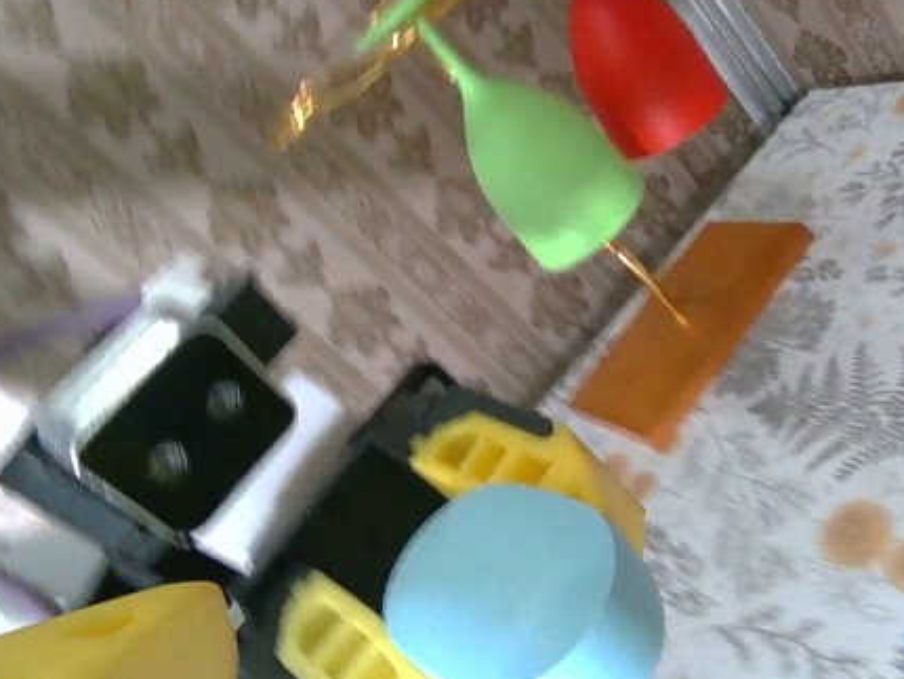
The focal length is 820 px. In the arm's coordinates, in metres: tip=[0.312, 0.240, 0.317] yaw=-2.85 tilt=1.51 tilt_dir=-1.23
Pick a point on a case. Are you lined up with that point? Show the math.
Case: pixel (520, 610)
Where the gripper would land if lowered vertically: below the picture
Gap right in the picture ≈ -0.032 m
Gap up in the picture ≈ 0.034 m
Picture right, in the arm's axes = (cos(yaw), sin(yaw)) = (cos(-2.85), sin(-2.85)) = (-0.958, -0.287)
Picture up, in the arm's axes = (-sin(yaw), cos(yaw)) = (0.287, -0.958)
Move = gap right × picture right + gap up × picture up = -0.032 × (-0.958, -0.287) + 0.034 × (0.287, -0.958) = (0.040, -0.023) m
Goal = tip + move = (0.312, 0.240) + (0.040, -0.023) = (0.352, 0.217) m
Distance to move = √(0.040² + (-0.023)²) = 0.046 m
Lined up (within 0.02 m)? 0.046 ≥ 0.02, so no
